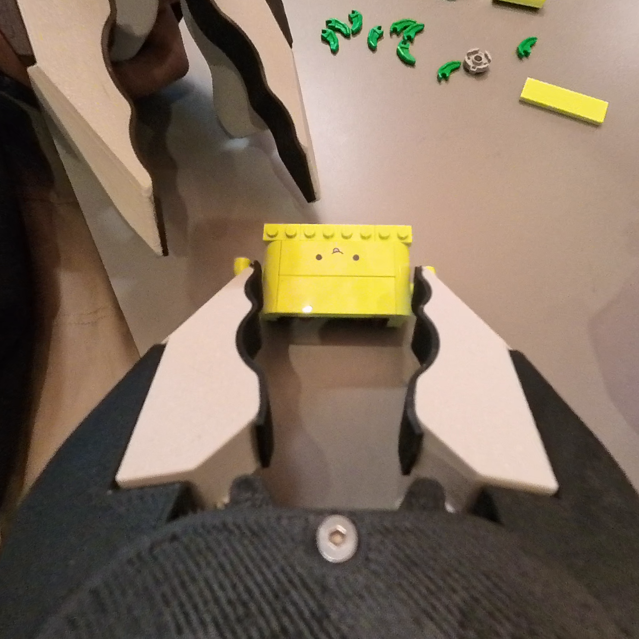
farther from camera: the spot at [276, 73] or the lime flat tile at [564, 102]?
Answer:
The lime flat tile at [564, 102] lies farther out.
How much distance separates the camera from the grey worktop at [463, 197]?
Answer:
Looks like 7.1 inches.
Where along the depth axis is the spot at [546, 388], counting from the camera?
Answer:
It's about 3.0 inches away.
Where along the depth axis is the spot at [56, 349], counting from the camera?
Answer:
It's 8.0 inches away.
